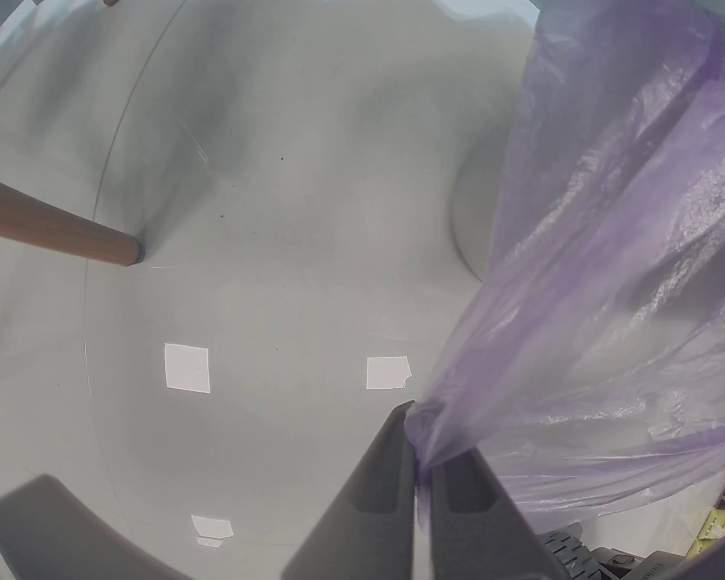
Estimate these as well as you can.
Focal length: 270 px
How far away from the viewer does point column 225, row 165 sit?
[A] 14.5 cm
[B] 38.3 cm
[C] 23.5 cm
[C]
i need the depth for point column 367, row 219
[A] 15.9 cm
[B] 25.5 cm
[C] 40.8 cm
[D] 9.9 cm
[B]
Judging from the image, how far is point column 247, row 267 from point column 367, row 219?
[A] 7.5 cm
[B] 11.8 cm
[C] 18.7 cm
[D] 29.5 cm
[B]
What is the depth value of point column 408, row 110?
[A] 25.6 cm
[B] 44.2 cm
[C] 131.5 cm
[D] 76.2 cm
[A]
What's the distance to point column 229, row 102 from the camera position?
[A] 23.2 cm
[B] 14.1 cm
[A]
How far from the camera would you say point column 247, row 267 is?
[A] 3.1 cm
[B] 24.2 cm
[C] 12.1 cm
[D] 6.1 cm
[B]
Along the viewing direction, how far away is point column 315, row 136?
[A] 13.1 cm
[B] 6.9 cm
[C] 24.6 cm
[C]
